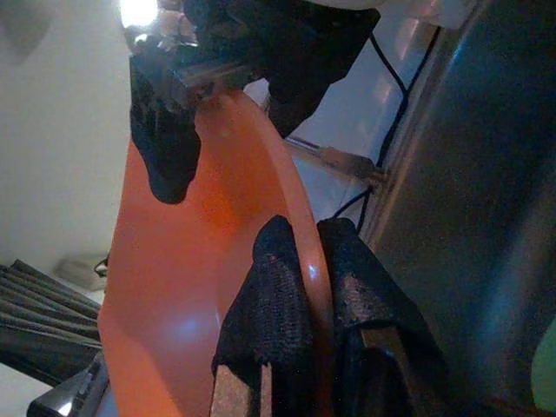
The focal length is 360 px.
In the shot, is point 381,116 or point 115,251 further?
point 381,116

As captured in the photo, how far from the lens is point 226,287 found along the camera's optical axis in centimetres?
19.6

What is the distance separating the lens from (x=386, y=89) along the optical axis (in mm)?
532

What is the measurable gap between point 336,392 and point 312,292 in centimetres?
1.8

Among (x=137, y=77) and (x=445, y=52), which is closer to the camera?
(x=137, y=77)

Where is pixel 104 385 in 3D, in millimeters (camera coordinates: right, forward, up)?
(-243, 473, -238)

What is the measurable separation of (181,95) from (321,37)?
0.053 meters

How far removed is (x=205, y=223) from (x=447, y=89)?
36.2 centimetres

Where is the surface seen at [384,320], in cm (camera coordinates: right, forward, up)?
(1.7, 6.1, -1.9)

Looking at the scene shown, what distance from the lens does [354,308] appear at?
6.2 centimetres

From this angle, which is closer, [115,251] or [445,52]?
[115,251]

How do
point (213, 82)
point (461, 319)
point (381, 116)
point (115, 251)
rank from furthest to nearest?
point (381, 116) → point (461, 319) → point (115, 251) → point (213, 82)

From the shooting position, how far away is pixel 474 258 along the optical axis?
397 millimetres

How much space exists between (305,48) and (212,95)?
0.038 meters

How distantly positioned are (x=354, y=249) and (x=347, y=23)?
92 mm

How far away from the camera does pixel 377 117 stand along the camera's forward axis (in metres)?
0.531

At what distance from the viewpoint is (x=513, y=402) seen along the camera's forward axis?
31.8 centimetres

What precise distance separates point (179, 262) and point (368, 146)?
0.386 m

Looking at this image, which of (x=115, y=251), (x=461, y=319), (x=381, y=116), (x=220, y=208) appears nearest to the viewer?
(x=220, y=208)

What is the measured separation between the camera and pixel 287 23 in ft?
0.387

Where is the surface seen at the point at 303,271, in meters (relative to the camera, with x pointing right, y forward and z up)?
(0.004, 0.070, -0.012)

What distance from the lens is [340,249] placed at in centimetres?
7.4

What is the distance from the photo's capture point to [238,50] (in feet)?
0.400
